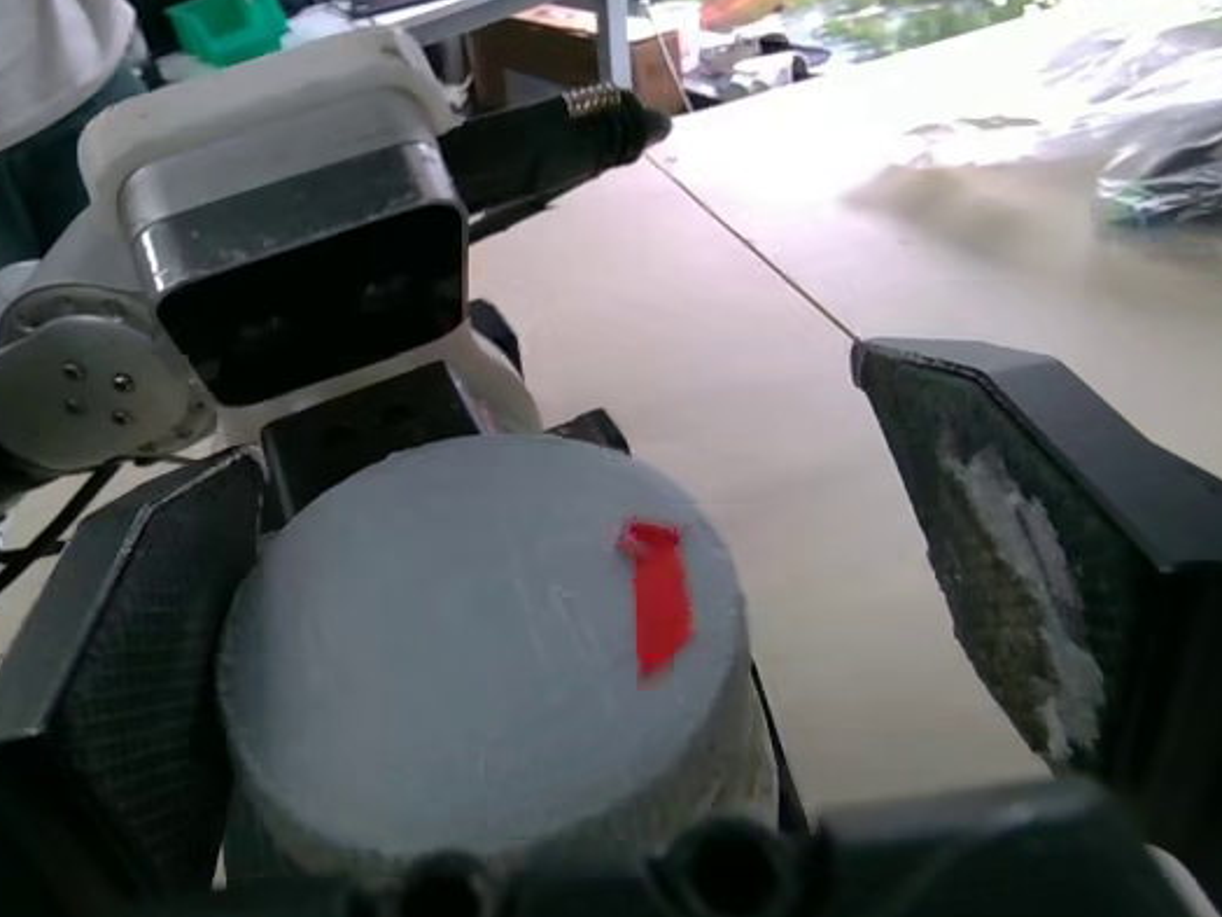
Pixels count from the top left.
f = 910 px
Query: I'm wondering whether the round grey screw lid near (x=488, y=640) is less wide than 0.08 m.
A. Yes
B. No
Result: A
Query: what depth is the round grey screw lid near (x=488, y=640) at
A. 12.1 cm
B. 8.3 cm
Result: B
